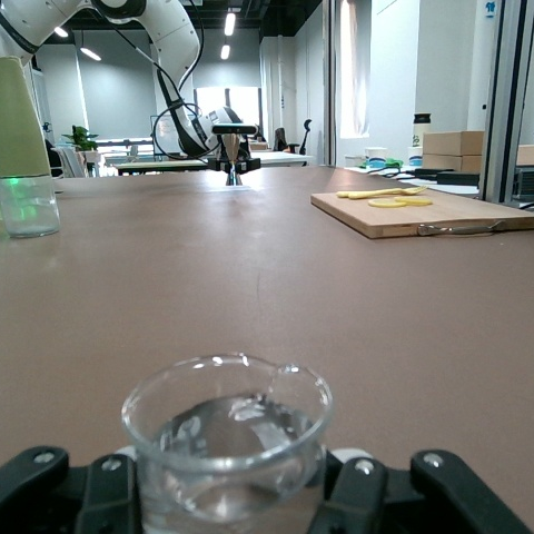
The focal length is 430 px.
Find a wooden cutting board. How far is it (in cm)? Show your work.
Pixel: (451, 210)
Opposite edges: (332, 215), (528, 211)
Size in the image = sqrt((528 - 332)**2 + (215 - 211)**2) = 196 px
Real size ~ 26.7 cm
Depth = focal length * real size / size in the image = 430 * 26.7 / 196 = 58.6 cm
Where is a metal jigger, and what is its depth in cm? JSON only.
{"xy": [230, 139], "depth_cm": 108.8}
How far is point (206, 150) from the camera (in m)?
1.095
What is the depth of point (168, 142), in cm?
113.0
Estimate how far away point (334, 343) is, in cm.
25.9
